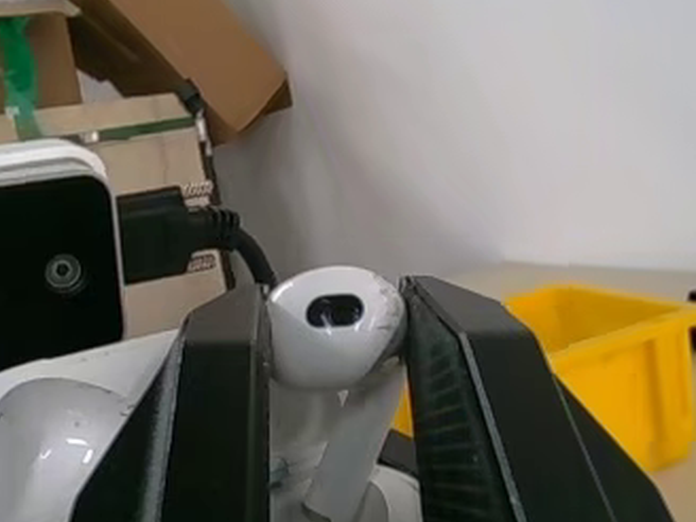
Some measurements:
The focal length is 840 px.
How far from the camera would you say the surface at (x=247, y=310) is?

8 cm.

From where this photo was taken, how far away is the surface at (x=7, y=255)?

15 cm.

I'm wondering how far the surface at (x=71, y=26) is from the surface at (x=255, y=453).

118 cm.

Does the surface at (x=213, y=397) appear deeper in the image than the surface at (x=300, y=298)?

No.

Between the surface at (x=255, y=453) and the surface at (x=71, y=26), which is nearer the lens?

The surface at (x=255, y=453).

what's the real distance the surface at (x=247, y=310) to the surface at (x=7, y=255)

9 cm.

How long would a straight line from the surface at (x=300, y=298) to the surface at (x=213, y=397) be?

3 cm.

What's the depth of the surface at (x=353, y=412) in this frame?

10 cm.

